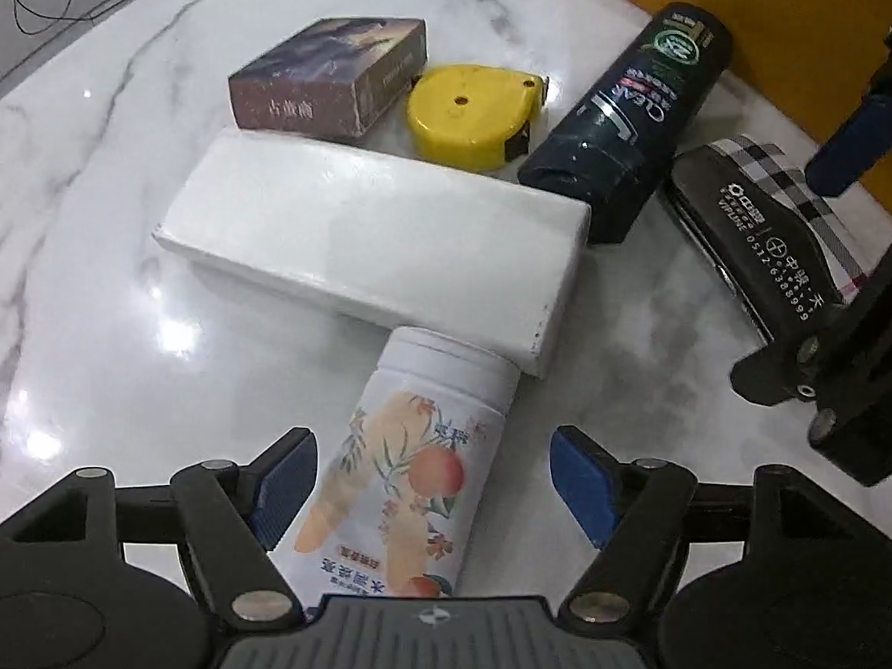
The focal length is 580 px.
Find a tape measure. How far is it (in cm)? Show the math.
Pixel: (467, 115)
Edge pixels: (406, 105), (528, 127)
Span in pixels = √((528 − 406)² + (127 − 105)²) = 124 px
Physical span ≈ 5.1 cm
Distance from the camera = focal length × physical span / span in pixels = 580 × 5.1 / 124 = 23.9 cm
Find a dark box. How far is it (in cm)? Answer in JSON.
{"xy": [343, 70], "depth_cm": 20.3}
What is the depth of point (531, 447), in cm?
17.9
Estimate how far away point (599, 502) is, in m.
0.104
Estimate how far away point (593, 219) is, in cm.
19.0
